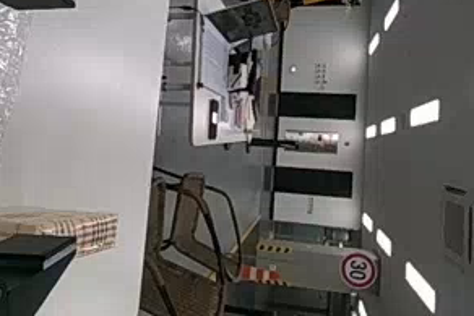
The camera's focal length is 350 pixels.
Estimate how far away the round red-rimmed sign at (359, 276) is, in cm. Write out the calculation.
True span: about 44.6 cm
Endpoints: (359, 253), (359, 289)
Span in the image = 289 - 253 = 36 px
Distance = focal length * true span / span in the image = 350 * 44.6 / 36 = 433.6 cm
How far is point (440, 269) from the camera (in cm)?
415.3
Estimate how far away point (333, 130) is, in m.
9.79
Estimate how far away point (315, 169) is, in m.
9.98
